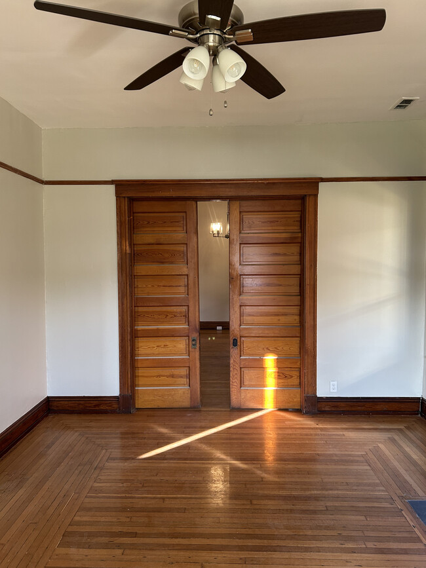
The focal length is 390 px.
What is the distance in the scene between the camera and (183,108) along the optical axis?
362 centimetres

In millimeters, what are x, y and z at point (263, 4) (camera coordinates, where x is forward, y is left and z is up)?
(2182, -280, 1560)

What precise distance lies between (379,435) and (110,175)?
12.2 feet

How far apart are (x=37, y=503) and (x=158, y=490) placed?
82 centimetres

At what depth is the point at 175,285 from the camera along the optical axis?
4297mm

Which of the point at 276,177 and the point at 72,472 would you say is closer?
the point at 72,472

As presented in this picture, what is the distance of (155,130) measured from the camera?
411 centimetres

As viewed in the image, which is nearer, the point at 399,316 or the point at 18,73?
the point at 18,73

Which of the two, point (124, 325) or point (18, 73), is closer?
point (18, 73)

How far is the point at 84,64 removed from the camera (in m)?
2.80

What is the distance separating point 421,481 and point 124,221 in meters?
3.52

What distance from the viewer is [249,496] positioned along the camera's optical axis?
2.72 meters

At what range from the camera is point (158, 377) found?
4.32 metres

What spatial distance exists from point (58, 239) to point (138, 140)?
136 cm

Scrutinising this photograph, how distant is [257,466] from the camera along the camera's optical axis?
3.11m

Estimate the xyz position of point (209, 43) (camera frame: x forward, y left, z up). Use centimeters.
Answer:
(193, 2, 119)

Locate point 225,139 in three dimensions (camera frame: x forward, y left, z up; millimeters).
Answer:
(4102, -134, 1522)

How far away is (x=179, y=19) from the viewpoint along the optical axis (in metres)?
2.08

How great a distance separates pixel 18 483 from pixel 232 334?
2361mm

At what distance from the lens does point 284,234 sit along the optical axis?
4.22m

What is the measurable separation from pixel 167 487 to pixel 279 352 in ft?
6.29
